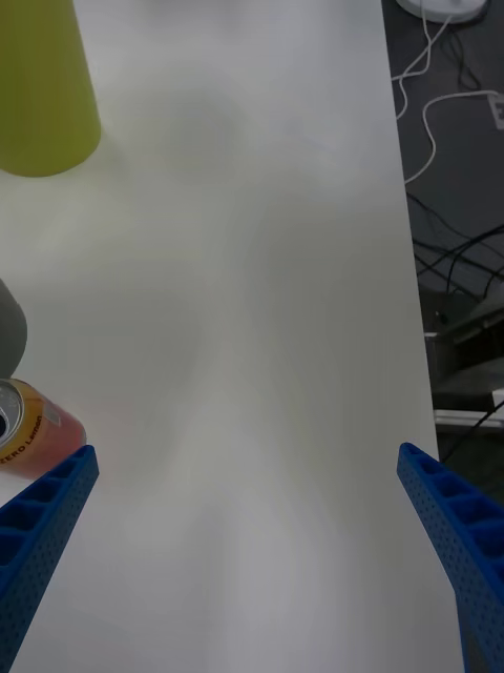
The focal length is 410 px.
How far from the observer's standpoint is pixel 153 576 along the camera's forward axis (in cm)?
35.5

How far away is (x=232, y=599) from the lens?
35.1cm

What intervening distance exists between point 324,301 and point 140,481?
0.906ft

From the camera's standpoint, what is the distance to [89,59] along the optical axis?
0.652 metres

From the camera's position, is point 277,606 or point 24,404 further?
point 277,606

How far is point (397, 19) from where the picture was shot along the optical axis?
2.067 metres

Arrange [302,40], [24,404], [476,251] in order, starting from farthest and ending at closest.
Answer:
[476,251] → [302,40] → [24,404]

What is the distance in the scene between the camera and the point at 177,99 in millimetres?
618

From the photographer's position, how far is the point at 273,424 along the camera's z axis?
416mm

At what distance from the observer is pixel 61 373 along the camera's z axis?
43.0 cm

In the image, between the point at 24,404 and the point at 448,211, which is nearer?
the point at 24,404

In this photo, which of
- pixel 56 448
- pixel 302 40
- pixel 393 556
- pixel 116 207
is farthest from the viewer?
pixel 302 40

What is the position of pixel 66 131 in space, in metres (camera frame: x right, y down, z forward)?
(-0.229, -0.258, 0.510)

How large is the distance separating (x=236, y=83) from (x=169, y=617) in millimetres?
698

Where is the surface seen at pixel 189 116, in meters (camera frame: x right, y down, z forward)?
(-0.090, -0.327, 0.604)

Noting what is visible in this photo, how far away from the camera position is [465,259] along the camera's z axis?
149.1cm

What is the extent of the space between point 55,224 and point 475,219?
156.9 cm

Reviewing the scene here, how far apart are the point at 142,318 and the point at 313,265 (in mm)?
212

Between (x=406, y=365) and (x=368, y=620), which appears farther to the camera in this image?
(x=406, y=365)

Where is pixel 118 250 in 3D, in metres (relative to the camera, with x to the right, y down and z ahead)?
(-0.160, -0.106, 0.498)

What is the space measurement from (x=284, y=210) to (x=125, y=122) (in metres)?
0.275

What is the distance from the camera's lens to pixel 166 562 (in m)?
0.360

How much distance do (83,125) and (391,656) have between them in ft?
2.166
